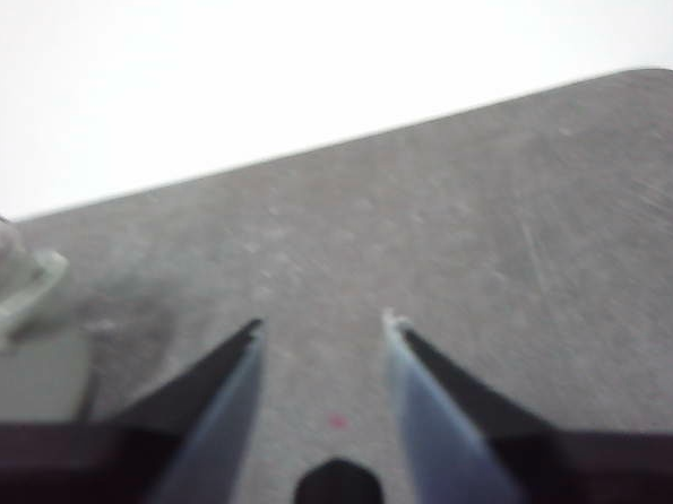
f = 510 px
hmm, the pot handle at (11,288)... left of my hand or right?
left
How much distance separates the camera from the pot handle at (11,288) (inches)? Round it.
about 13 in
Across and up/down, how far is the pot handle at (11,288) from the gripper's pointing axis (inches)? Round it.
8 in left, 3 in down
